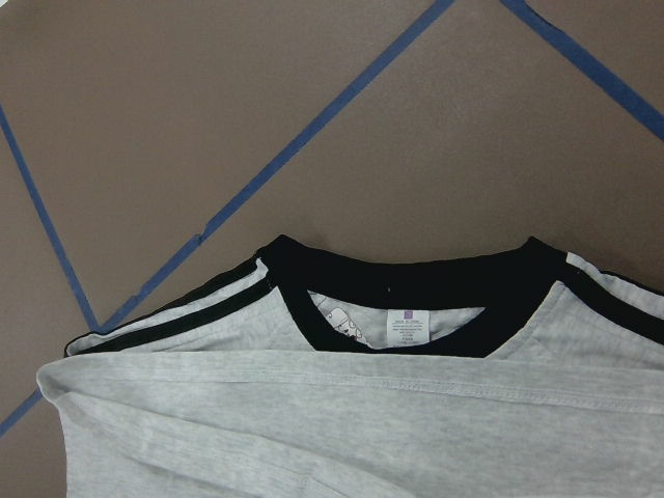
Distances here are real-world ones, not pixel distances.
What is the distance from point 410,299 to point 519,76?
148 mm

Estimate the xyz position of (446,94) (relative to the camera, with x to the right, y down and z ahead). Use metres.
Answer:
(0.072, -0.097, 0.303)

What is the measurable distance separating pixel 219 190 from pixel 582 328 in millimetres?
262

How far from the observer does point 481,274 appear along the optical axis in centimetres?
27.6

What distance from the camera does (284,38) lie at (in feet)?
1.196

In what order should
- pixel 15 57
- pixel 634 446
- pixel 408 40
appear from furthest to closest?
1. pixel 15 57
2. pixel 408 40
3. pixel 634 446

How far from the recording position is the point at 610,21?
27.0 cm

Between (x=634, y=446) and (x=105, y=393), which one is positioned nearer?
(x=634, y=446)

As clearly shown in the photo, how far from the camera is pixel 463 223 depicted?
0.287 m

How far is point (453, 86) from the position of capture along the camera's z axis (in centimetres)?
30.2

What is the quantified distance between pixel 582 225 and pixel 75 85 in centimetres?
45.7

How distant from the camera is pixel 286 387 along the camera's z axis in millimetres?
315

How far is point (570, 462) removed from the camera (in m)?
0.243

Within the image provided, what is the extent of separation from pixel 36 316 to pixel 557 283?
1.410 ft

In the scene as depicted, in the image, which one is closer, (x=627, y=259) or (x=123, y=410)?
(x=627, y=259)

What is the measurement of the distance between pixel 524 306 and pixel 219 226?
0.220 metres

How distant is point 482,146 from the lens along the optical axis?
289 mm

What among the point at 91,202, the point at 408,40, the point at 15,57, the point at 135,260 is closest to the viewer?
the point at 408,40

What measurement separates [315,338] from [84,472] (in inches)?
9.08

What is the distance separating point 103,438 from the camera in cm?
37.5

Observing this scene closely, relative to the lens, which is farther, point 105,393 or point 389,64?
point 105,393

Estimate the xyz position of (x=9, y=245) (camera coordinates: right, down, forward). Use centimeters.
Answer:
(-31.5, -0.2, 46.6)

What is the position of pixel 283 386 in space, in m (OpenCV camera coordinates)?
(-0.033, 0.092, 0.316)
